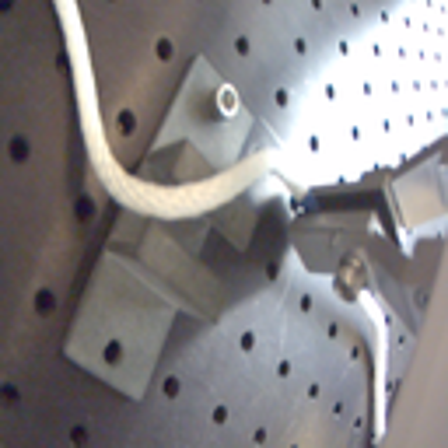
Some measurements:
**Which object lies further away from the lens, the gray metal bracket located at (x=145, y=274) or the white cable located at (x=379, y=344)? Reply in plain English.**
The white cable lies farther out.

